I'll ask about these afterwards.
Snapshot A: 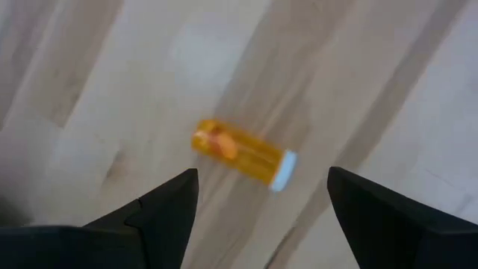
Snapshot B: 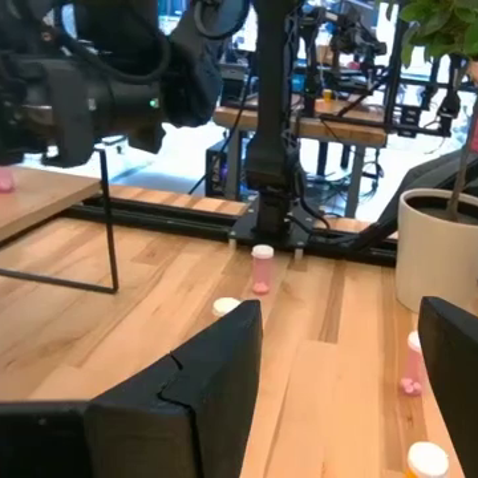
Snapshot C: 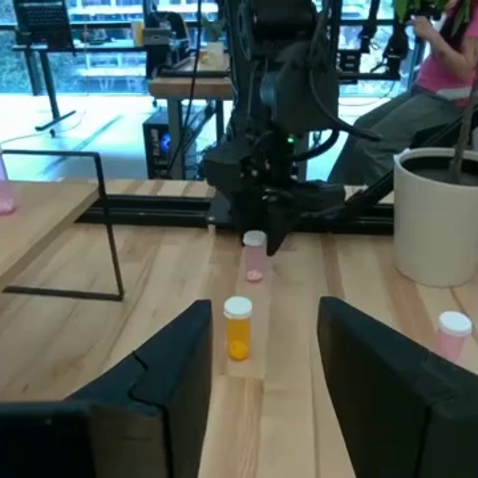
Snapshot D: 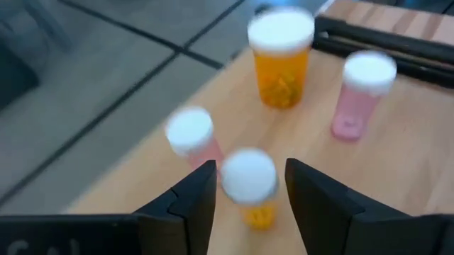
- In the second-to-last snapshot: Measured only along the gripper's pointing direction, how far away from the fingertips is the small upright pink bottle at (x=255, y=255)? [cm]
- 39.5 cm in the pointing direction.
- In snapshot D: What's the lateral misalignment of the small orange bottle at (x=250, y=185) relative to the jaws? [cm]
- Roughly 0.1 cm left for the small orange bottle at (x=250, y=185).
